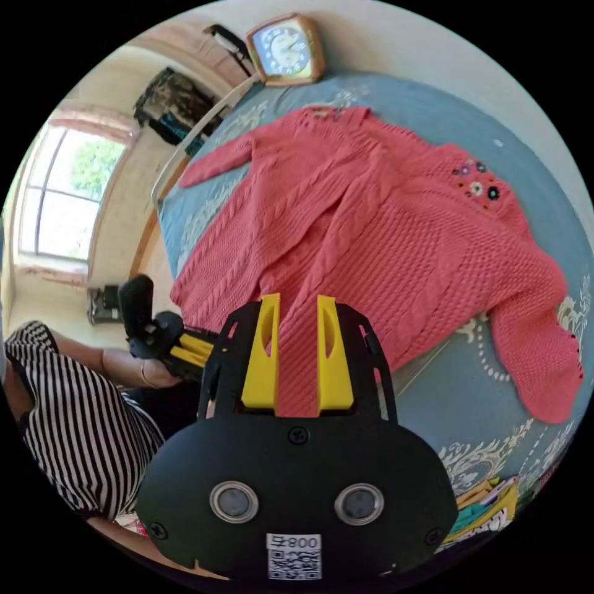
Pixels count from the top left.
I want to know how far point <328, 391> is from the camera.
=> 2.5 inches
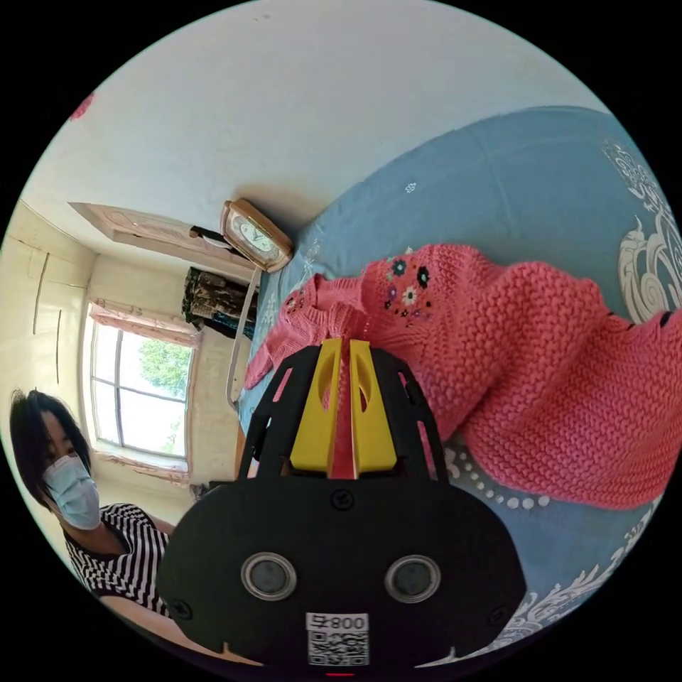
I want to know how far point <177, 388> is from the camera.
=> 102.3 inches
